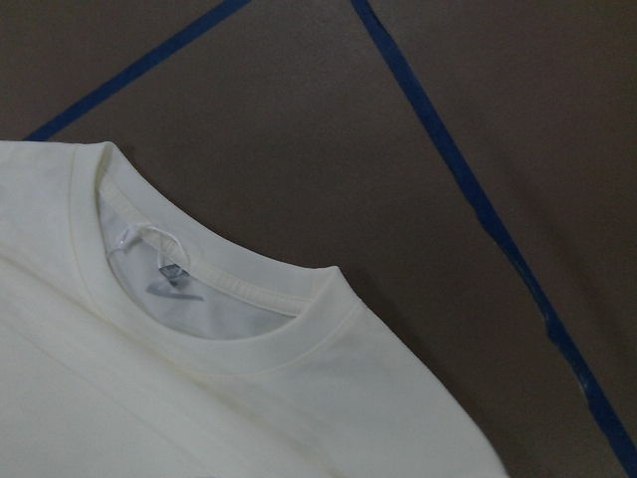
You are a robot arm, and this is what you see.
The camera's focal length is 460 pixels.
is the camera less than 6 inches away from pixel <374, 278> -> No
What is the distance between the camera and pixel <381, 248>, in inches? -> 10.2 inches
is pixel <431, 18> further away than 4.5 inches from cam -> Yes
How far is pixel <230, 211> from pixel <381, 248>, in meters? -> 0.093 meters
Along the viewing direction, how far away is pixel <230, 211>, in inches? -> 10.9 inches
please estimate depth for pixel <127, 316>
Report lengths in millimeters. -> 283 millimeters
